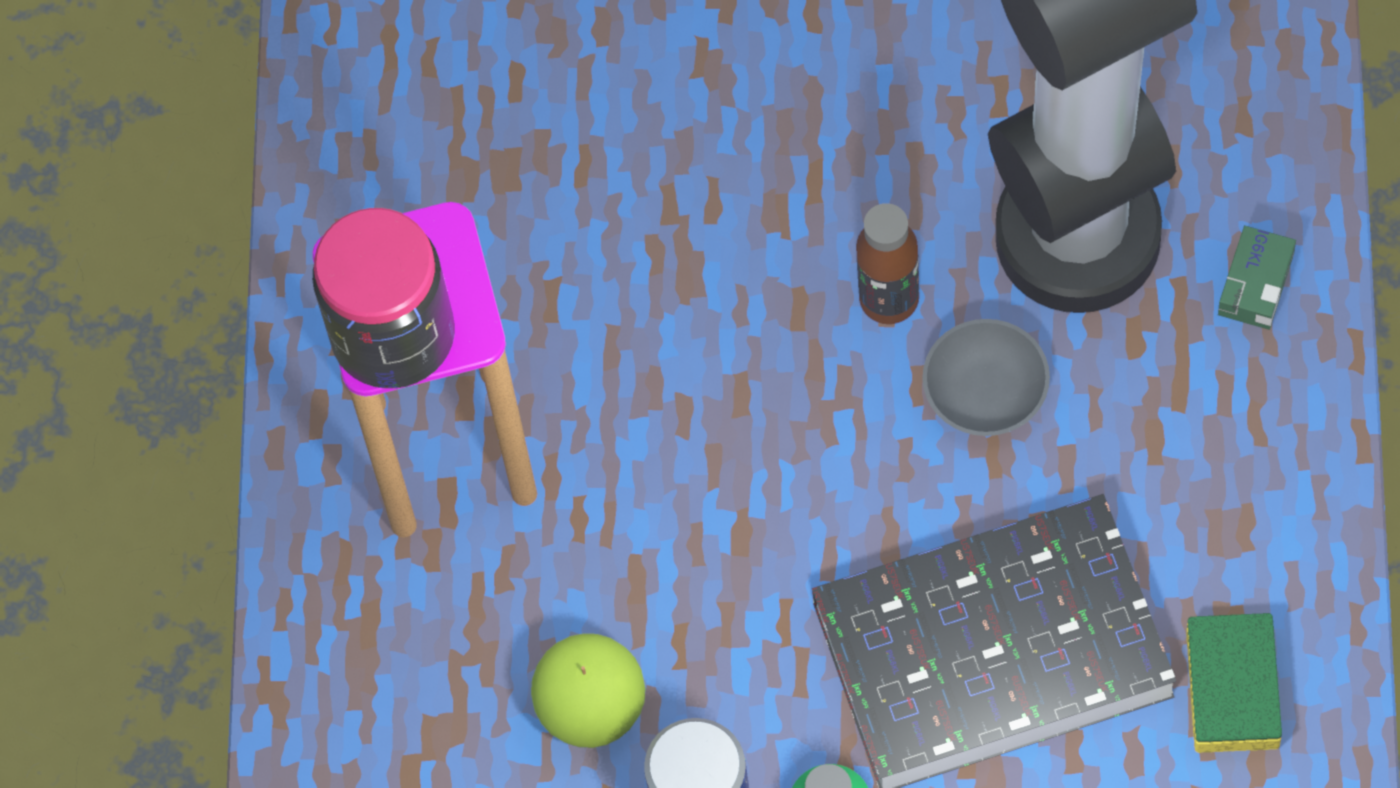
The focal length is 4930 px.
> Quick one: is the box seen at 1256,277 under 0.07 m wide? Write 1 for yes and 0 for no.
1
> Not the pixel distance, the real one: how far is the bowl seen at 986,377 from the book seen at 993,643? No need to be exact.
About 0.2 m.
> Is the jar's width bigger than 0.06 m? Write 1 for yes and 0 for no.
1
> What's the depth of the jar in this frame? No need to be exact.
About 3.1 m.
